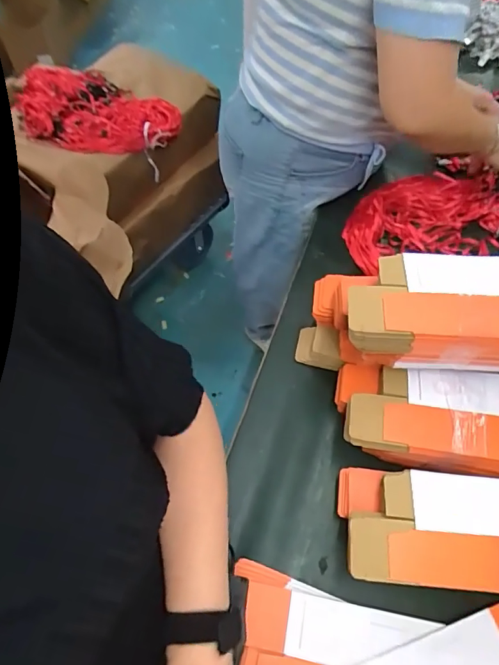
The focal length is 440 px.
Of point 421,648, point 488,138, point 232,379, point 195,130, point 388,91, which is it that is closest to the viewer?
point 421,648

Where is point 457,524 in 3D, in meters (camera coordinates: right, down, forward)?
(0.228, 0.212, 0.479)

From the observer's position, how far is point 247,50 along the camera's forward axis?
0.703 m

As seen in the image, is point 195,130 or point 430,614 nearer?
point 430,614

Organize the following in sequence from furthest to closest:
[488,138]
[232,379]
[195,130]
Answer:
[232,379], [195,130], [488,138]

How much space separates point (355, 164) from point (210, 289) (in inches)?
38.90

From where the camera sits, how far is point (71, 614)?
0.716ft

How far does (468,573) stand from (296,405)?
28.6cm

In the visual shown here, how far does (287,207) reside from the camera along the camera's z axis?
0.831m

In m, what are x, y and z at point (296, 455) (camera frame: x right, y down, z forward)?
(0.066, 0.173, 0.613)

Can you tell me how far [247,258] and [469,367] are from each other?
1.958 ft

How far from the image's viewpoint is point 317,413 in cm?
63.7

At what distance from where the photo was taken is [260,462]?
605 millimetres

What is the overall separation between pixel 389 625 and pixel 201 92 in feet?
4.379

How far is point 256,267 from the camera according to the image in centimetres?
105.0

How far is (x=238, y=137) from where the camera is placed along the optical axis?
75.7cm

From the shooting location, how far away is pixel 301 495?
1.923 ft

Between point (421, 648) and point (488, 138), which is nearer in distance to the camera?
point (421, 648)

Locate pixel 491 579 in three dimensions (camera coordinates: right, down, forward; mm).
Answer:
(255, 261, 459)

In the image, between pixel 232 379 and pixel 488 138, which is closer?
pixel 488 138

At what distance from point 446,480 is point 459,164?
637 mm

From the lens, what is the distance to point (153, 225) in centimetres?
131.9

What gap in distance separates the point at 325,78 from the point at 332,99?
0.100 ft
